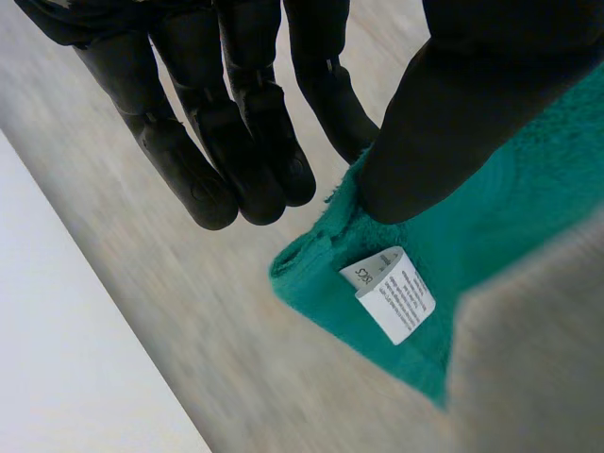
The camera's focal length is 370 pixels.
Point x=408, y=420 from point x=407, y=430, distance, in meters?
0.012
What is the Euclidean distance between point x=435, y=436 and point x=379, y=410, in meters?
0.077
Distance of point x=355, y=434 from the lens, in meters?
0.466
Does point x=379, y=410 fall at a range of less than 0.2m from the camera?
No
distance from point x=349, y=357 to point x=391, y=418, in meters?
0.091
please estimate depth for point x=407, y=430
In meters, please.
0.461
What's the distance from my viewpoint to point x=391, y=418, in meters?
0.463
